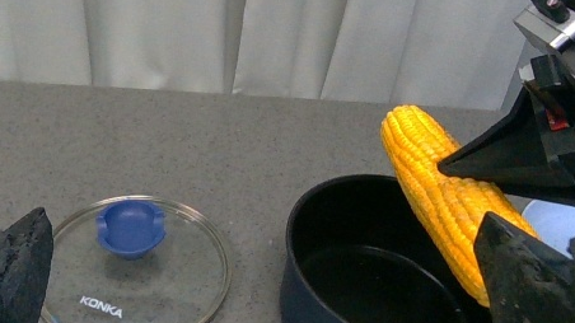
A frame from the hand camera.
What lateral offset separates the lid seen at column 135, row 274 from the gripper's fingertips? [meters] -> Looks like 0.078 meters left.
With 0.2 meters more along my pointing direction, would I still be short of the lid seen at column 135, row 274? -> Yep.
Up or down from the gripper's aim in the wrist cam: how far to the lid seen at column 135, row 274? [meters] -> That's 0.259 meters down, gripper frame.
